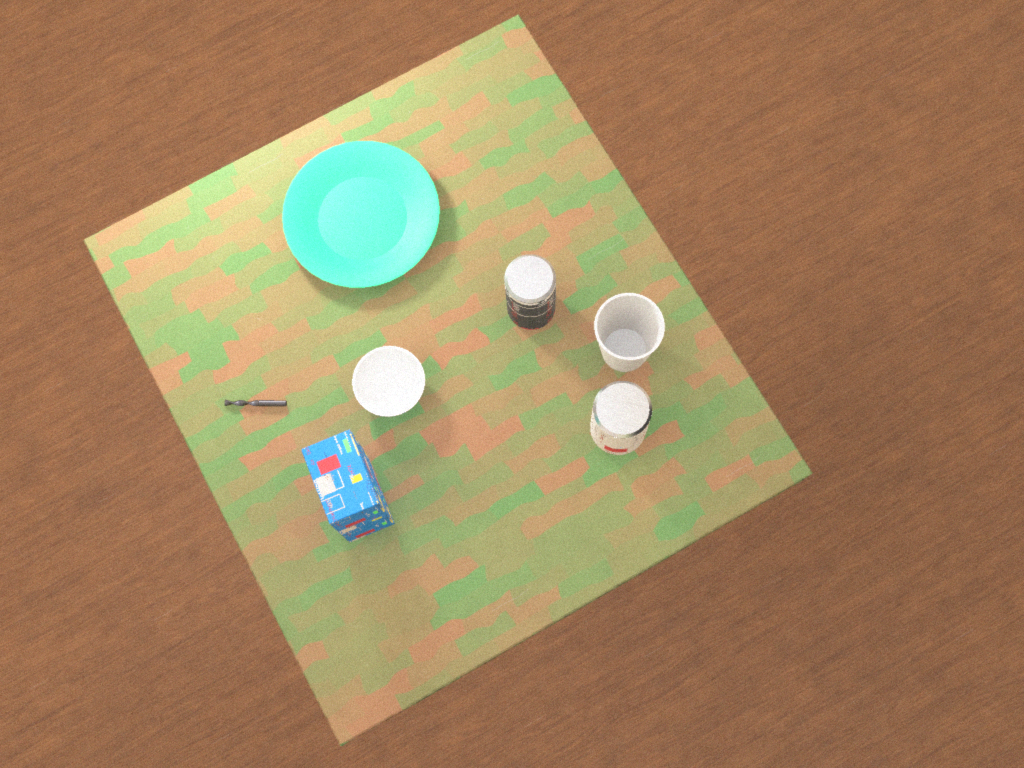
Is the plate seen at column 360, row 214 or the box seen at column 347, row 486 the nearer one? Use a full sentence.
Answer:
Looking at the plate seen at column 360, row 214 and the box seen at column 347, row 486, the camera sits closer to the box.
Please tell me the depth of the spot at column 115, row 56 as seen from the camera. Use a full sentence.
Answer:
The depth of the spot at column 115, row 56 is 2.88 meters.
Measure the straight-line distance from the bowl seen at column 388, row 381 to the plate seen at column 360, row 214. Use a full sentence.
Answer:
The estimated distance from the plate seen at column 360, row 214 to the bowl seen at column 388, row 381 is 0.25 meters.
